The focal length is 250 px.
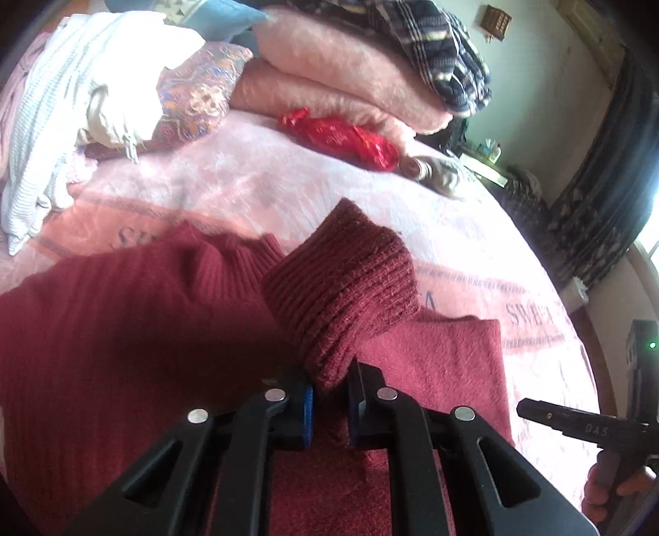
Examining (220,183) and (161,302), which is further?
(220,183)

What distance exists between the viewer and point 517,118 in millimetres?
1233

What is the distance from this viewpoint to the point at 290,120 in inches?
20.74

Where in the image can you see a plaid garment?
[445, 62]

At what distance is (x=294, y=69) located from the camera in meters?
0.484

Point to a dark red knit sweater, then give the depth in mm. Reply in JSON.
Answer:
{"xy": [124, 330], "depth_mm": 167}

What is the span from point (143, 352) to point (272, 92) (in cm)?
68.2

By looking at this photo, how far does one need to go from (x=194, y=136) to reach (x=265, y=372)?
38.4 centimetres

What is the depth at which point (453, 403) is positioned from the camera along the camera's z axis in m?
0.192

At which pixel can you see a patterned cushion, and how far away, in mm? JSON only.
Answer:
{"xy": [194, 95], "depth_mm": 278}

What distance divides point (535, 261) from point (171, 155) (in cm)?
91.7

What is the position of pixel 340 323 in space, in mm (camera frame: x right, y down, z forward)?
(4, 15, 91)

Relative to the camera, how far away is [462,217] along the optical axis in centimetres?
50.3

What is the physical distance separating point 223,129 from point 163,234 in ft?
1.266

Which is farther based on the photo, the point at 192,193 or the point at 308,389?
the point at 192,193

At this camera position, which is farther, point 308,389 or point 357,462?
point 357,462

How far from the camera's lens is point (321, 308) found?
0.306 feet

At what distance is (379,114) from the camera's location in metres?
0.549

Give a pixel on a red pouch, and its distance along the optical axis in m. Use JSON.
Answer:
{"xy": [342, 136], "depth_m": 0.511}

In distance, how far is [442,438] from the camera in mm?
63

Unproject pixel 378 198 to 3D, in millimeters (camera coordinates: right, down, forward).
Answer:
(91, -150, 438)

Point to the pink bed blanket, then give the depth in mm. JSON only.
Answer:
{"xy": [255, 182], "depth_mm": 376}
